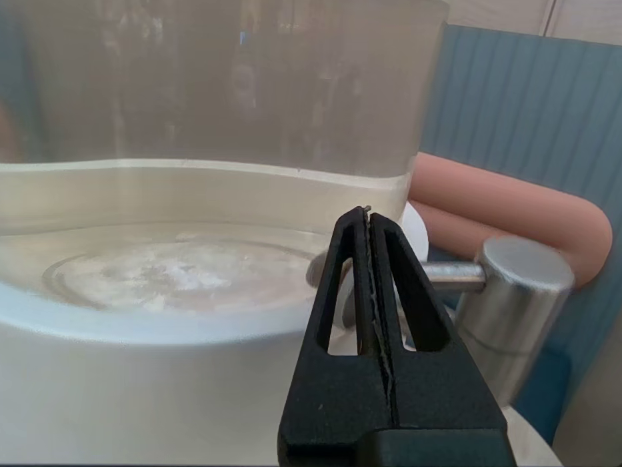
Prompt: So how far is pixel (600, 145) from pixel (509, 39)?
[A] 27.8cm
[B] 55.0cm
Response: [A] 27.8cm

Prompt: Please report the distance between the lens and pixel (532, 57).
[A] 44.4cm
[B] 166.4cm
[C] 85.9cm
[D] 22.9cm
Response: [C] 85.9cm

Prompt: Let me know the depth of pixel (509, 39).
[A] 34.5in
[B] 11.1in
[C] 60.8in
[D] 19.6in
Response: [A] 34.5in

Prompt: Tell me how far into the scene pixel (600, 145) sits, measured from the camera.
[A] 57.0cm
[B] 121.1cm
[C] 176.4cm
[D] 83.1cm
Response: [D] 83.1cm

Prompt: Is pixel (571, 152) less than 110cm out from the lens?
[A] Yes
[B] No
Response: [A] Yes

